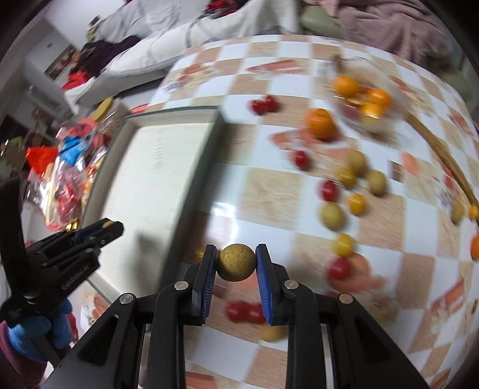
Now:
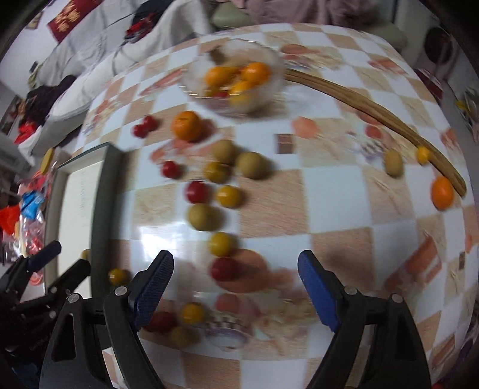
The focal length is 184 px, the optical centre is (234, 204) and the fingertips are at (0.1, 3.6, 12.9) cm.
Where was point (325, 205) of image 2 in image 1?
[415, 232]
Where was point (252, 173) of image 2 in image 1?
[379, 190]
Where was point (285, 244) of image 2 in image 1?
[385, 256]
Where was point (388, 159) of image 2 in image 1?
[455, 208]
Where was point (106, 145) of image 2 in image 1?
[213, 109]
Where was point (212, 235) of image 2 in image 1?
[337, 236]
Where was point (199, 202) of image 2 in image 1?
[331, 201]
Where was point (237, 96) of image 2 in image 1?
[375, 118]
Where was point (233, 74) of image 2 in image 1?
[359, 91]
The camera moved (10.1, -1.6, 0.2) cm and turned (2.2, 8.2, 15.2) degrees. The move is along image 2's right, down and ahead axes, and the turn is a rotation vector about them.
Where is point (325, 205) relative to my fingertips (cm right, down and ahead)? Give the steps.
In image 1: (415, 232)
Lens distortion: too large to triangulate
Depth by eye ≈ 15.6 cm
Right of the camera ≈ 8.4 cm
Down from the camera ≈ 0.1 cm
From the fingertips = (right, down, depth) − fingertips = (8.4, 0.1, 15.6) − (0.1, 3.6, 12.9) = (8.3, -3.5, 2.7) cm
Between the fingers? no
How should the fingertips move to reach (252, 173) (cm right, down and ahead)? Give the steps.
In image 1: (379, 190)
Lens distortion: too large to triangulate
Depth by eye ≈ 16.2 cm
Right of the camera = (x − centre x) × depth / focal length = (252 − 234) × 16.2 / 184 = 1.6 cm
Down from the camera = (y − centre y) × depth / focal length = (173 − 204) × 16.2 / 184 = -2.7 cm
From the fingertips = (right, down, depth) − fingertips = (1.6, -2.7, 16.2) − (0.1, 3.6, 12.9) = (1.5, -6.3, 3.3) cm
Between the fingers? no
